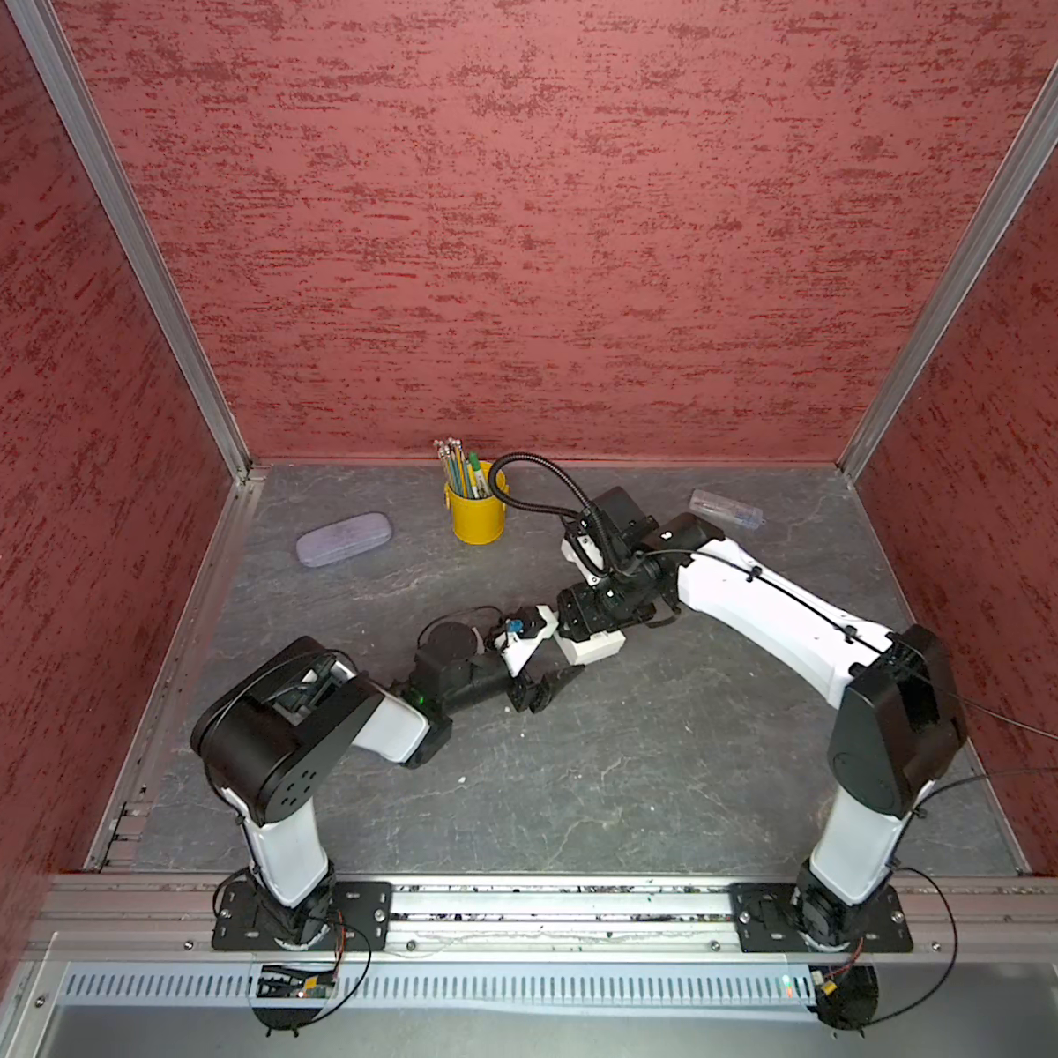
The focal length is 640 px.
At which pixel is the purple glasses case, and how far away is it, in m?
(327, 542), 1.074 m
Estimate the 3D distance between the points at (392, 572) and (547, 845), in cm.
49.0
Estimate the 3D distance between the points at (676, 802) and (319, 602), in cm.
61.7
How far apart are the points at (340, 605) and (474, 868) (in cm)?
44.7
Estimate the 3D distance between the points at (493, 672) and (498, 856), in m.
0.23
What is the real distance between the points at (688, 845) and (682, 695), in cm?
20.5
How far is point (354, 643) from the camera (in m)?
1.00
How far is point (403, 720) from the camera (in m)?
0.65
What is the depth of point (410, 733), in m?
0.68
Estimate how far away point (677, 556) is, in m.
0.60
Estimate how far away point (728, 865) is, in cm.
80.0
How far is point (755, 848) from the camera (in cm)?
81.7
